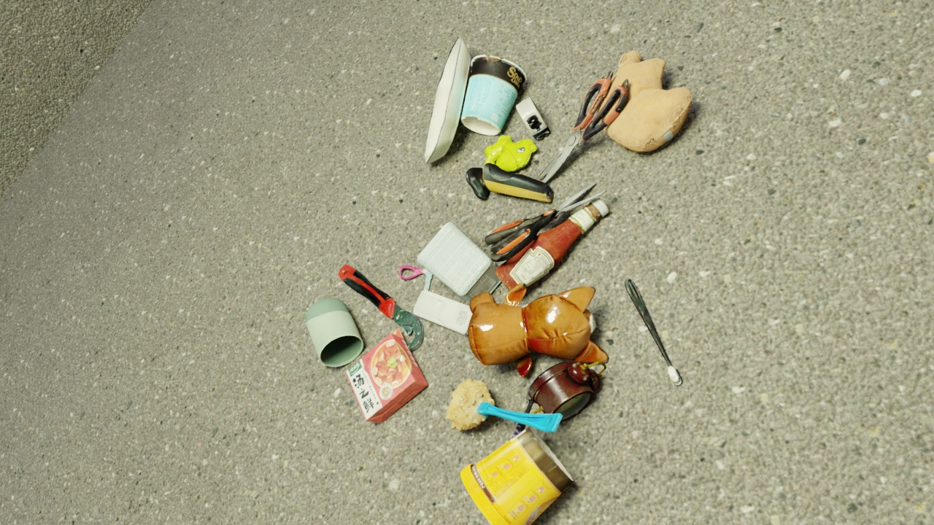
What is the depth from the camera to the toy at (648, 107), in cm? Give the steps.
Opposite edges: (637, 50), (637, 152)
Real size across the view ≈ 16.7 cm
Size in pixels = 152 − 50 = 102 px
Focal length ≈ 670 px
Distance = focal length × real size / size in pixels = 670 × 16.7 / 102 = 109.7 cm
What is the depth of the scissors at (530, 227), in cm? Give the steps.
Opposite edges: (489, 256), (596, 183)
Real size across the view ≈ 21.0 cm
Size in pixels = √((596 − 489)² + (256 − 183)²) = 130 px
Distance = focal length × real size / size in pixels = 670 × 21.0 / 130 = 108.2 cm
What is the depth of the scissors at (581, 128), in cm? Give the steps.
Opposite edges: (625, 81), (546, 182)
Real size across the view ≈ 21.5 cm
Size in pixels = √((625 − 546)² + (182 − 81)²) = 128 px
Distance = focal length × real size / size in pixels = 670 × 21.5 / 128 = 112.5 cm
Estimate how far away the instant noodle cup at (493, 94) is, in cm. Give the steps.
Opposite edges: (500, 57), (485, 135)
Real size across the view ≈ 14.9 cm
Size in pixels = √((500 − 485)² + (135 − 57)²) = 79 px
Distance = focal length × real size / size in pixels = 670 × 14.9 / 79 = 126.4 cm
